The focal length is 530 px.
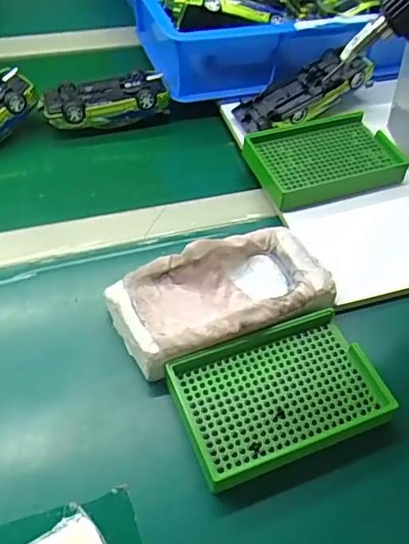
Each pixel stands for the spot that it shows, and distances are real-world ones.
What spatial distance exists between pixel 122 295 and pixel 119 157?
244 mm

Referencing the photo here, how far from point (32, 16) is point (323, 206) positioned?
2.611 ft

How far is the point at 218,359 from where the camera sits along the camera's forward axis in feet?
1.24

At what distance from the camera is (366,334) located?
409 mm

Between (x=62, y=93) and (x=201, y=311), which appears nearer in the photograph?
(x=201, y=311)

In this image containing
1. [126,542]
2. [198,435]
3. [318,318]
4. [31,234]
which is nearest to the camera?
[126,542]

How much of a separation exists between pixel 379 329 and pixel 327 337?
0.166ft

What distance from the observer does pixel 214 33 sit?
0.52m

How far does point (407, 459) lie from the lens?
34.8 cm

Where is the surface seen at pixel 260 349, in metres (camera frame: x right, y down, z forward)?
(0.041, 0.057, 0.387)

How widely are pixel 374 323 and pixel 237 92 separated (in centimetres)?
29.9

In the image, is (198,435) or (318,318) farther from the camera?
(318,318)

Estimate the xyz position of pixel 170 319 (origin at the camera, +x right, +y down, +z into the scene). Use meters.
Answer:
(-0.025, 0.035, 0.387)

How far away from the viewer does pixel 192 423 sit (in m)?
0.35

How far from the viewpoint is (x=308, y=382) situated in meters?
0.37

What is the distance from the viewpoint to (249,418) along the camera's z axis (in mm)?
351

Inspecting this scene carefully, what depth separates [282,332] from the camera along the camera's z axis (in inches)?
15.37

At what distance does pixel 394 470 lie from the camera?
344mm

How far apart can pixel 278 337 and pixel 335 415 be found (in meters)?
0.07

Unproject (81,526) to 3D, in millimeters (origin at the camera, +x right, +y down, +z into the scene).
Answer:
(-74, 154, 314)

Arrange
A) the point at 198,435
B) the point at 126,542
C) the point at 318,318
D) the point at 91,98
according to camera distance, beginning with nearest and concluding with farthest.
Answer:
the point at 126,542, the point at 198,435, the point at 318,318, the point at 91,98

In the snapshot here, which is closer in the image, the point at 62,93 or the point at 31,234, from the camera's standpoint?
the point at 31,234

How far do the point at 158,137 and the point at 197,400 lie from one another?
32.2cm
